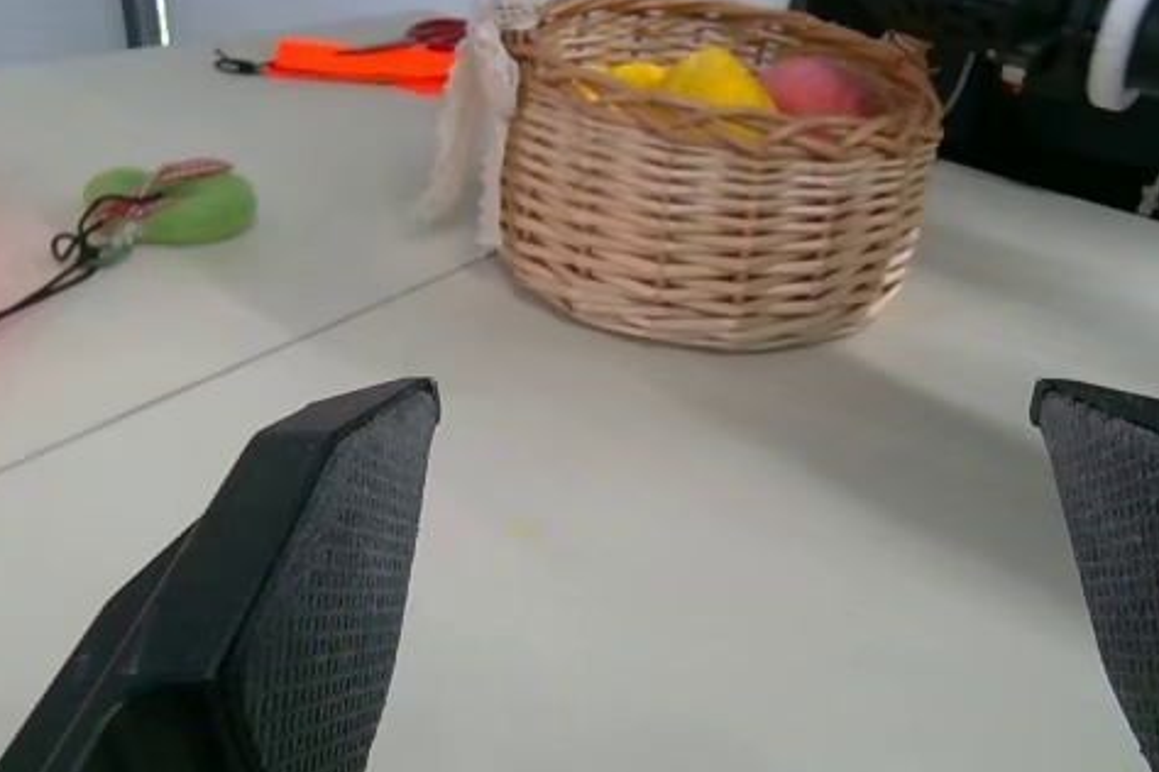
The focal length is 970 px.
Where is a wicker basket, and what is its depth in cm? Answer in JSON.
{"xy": [663, 218], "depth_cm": 36.4}
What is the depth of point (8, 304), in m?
0.36
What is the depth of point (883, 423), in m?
0.36
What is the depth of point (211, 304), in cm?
37.8
